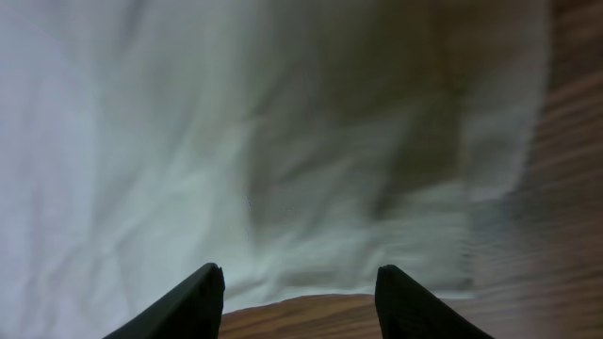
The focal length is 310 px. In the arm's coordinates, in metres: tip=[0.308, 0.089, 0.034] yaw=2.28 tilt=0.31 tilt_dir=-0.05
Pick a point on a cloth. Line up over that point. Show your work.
Cloth: at (273, 137)
Spot straight below the gripper: (321, 188)
Error right in the picture ≈ -0.019 m
Error up in the picture ≈ 0.023 m
Picture right, in the arm's axes = (cos(yaw), sin(yaw)) = (cos(2.28), sin(2.28)) = (-0.651, 0.759)
Picture up, in the arm's axes = (-sin(yaw), cos(yaw)) = (-0.759, -0.651)
Move = error right × picture right + error up × picture up = -0.019 × (-0.651, 0.759) + 0.023 × (-0.759, -0.651) = (-0.005, -0.029) m
New position = tip + move = (0.308, 0.089) + (-0.005, -0.029) = (0.303, 0.060) m
Length of the move = √((-0.005)² + (-0.029)²) = 0.029 m
Lined up before moving (within 0.02 m)? 0.029 ≥ 0.02, so no
